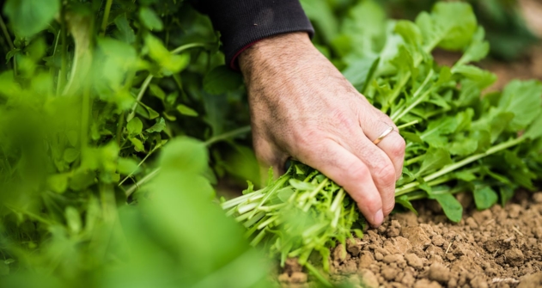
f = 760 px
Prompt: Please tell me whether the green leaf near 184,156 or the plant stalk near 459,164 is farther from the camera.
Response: The plant stalk.

